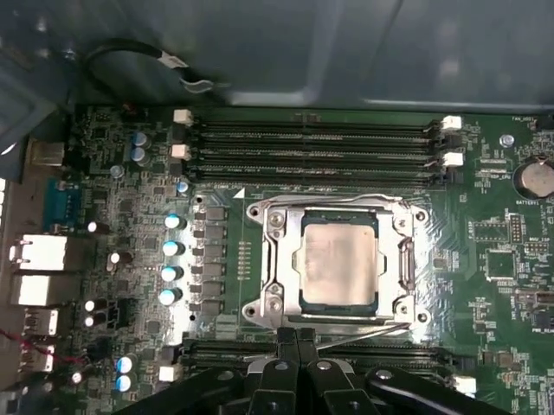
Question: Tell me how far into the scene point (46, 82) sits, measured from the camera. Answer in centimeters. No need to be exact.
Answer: 15 cm from the camera.

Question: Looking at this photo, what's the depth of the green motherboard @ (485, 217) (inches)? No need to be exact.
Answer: Close to 8 in.

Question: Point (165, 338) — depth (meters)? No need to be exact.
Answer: The camera is 0.19 m from point (165, 338).

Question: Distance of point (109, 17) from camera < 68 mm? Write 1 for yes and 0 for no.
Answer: 0

